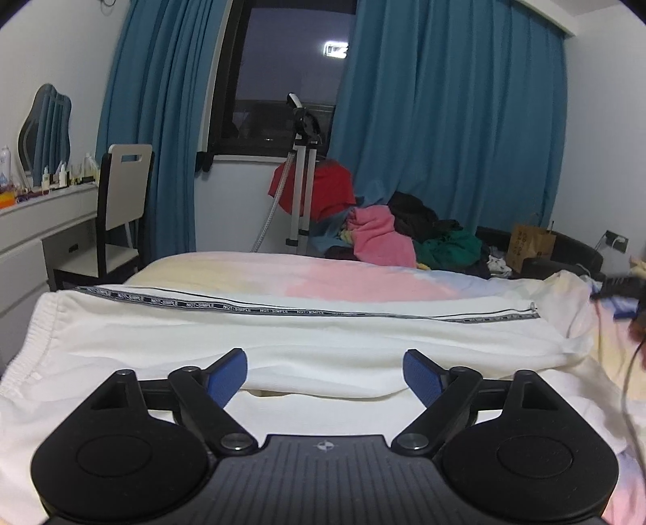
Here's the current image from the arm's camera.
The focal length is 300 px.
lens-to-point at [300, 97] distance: 1.66 m.
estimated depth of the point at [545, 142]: 1.53 m.
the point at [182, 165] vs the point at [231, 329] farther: The point at [182, 165].
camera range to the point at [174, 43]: 1.28 m.
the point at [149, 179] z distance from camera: 1.27 m.
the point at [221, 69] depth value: 1.54 m.
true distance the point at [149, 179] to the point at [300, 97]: 1.04 m.
